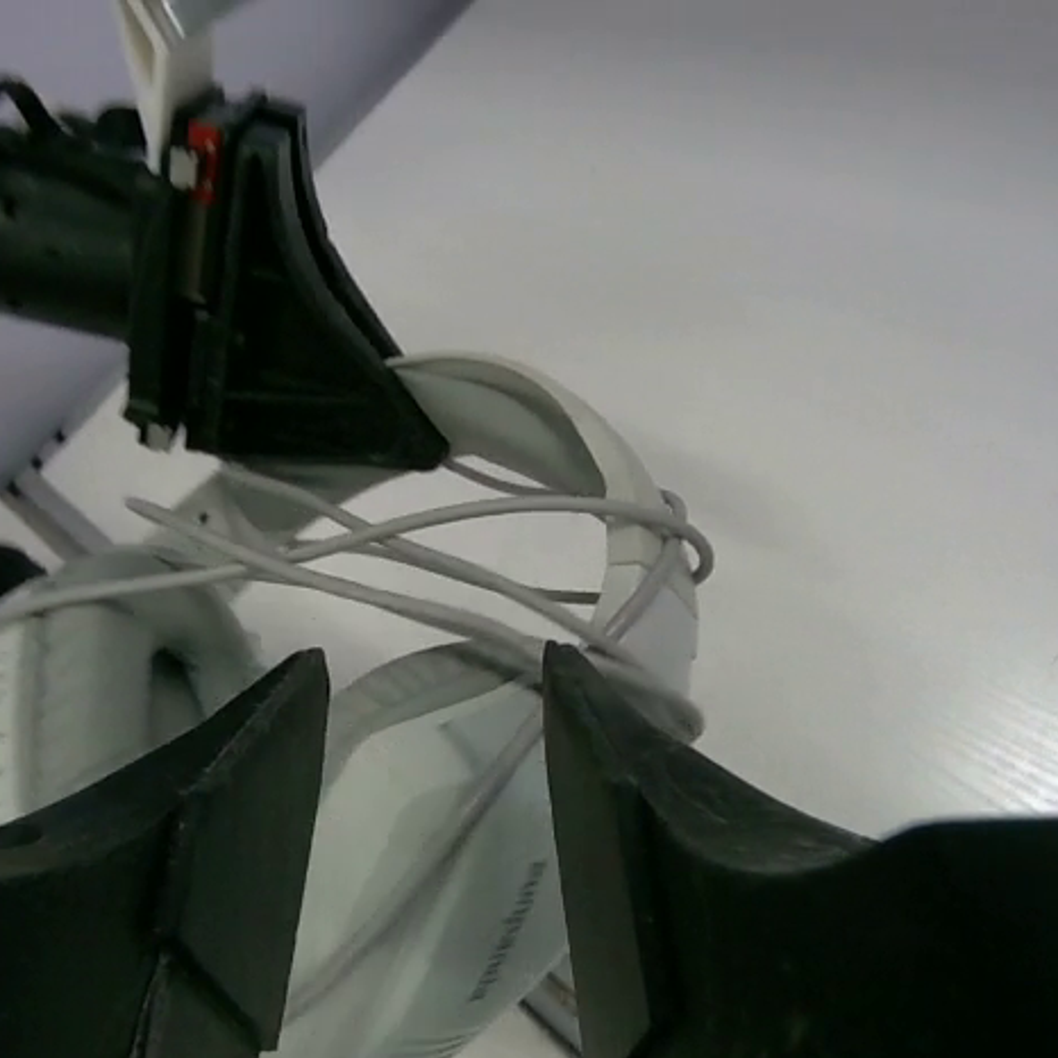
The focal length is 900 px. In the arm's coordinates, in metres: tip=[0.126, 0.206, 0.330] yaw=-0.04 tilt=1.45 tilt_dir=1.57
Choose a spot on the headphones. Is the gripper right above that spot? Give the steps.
Headphones: at (432, 895)
Spot straight below the gripper: (705, 945)
Gap right in the image: about -0.025 m
Gap up in the image: about -0.023 m (measured parallel to the ground, though from here the point appears above the landing spot)
Image right, in the arm's axes = (cos(yaw), sin(yaw)) = (cos(-0.04), sin(-0.04)) = (0.999, -0.040)
Image up, in the arm's axes = (-sin(yaw), cos(yaw)) = (0.040, 0.999)
Move = gap right * image right + gap up * image up = -0.025 * (0.999, -0.040) + (-0.023) * (0.040, 0.999) = (-0.026, -0.022) m
Target = tip + move = (0.126, 0.206) + (-0.026, -0.022) = (0.100, 0.184) m
Distance to move = sqrt((-0.026)^2 + (-0.022)^2) = 0.034 m
Lined up (within 0.02 m)? 0.034 >= 0.02, so no
